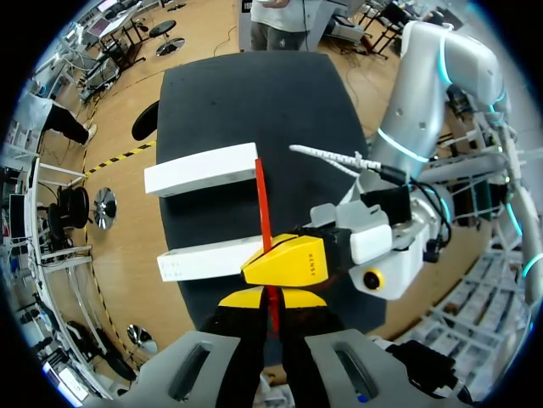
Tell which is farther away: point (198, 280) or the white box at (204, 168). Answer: Point (198, 280)
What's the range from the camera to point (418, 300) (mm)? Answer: Roughly 1486 mm
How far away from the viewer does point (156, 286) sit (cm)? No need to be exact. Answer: Roughly 114 cm
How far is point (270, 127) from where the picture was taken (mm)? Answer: Roughly 499 mm
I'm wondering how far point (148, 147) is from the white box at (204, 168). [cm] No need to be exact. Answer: Roughly 129 cm
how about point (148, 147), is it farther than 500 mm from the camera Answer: Yes
